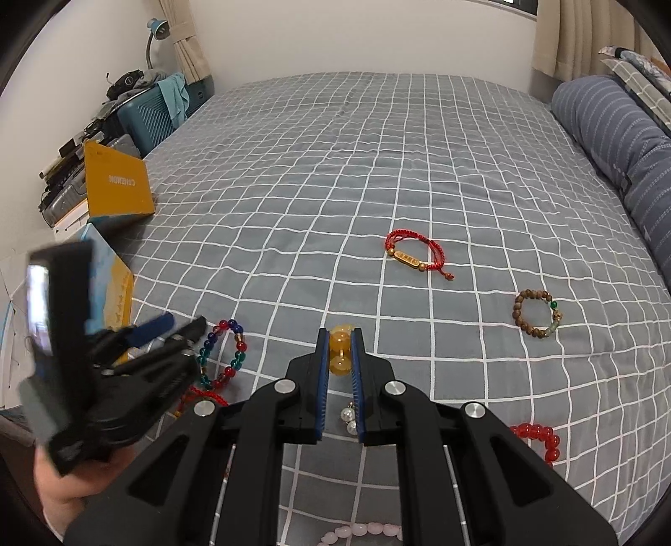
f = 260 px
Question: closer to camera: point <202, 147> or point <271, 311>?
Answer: point <271, 311>

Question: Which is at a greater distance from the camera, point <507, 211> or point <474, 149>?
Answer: point <474, 149>

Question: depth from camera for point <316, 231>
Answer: 322 millimetres

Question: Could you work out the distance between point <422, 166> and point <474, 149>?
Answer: 169 millimetres

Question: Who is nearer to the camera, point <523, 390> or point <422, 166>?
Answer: point <523, 390>

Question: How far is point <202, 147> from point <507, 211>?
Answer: 773 millimetres

